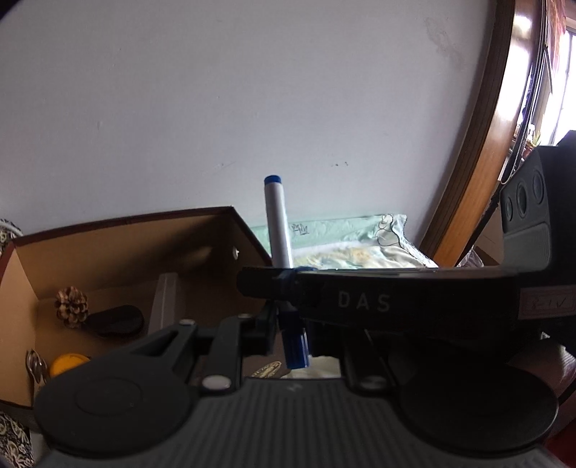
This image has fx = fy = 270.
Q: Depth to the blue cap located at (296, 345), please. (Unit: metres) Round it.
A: 0.13 metres
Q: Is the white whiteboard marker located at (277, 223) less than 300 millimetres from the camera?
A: Yes
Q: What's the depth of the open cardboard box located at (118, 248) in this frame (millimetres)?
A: 285 millimetres
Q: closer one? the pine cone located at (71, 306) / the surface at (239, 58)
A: The pine cone located at (71, 306)
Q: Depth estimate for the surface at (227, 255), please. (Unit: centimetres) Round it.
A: 38 centimetres
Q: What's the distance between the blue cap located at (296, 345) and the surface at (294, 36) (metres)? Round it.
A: 0.36 metres
